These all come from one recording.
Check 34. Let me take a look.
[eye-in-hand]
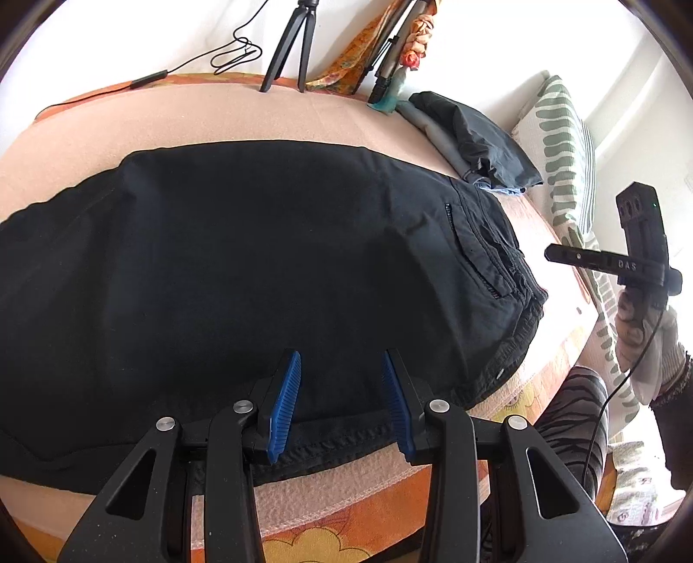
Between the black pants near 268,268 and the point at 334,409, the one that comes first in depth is the point at 334,409.
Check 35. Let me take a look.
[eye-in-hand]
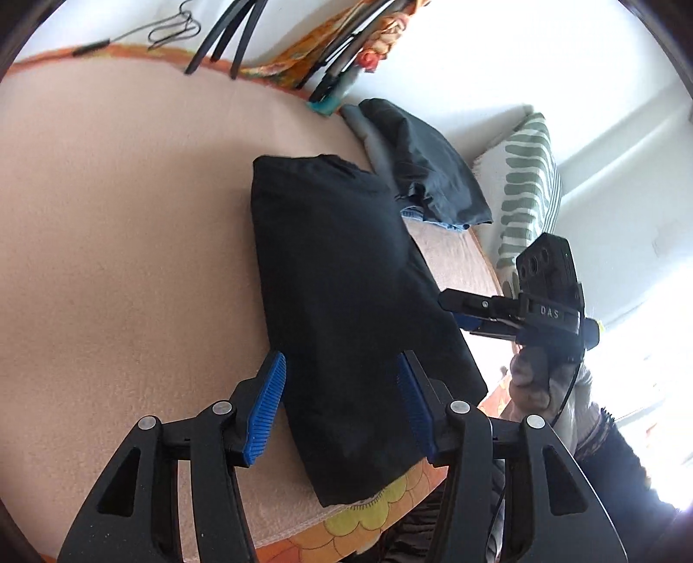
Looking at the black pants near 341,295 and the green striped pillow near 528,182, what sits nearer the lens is the black pants.
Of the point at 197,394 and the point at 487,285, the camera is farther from the point at 487,285.
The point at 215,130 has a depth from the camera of 0.224 m.
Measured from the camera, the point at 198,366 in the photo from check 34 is 0.112 m away.
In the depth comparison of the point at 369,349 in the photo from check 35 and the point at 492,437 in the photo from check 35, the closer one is the point at 492,437 in the photo from check 35.
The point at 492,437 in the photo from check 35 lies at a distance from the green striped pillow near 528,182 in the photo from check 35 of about 0.798 m.
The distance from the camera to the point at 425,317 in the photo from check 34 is 0.171 m.
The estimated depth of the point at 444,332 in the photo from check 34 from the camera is 0.169 m.
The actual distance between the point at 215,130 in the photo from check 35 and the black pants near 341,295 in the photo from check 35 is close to 0.220 m.
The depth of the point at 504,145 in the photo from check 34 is 0.420 m.
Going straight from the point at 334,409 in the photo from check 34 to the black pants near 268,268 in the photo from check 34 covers 0.087 m.
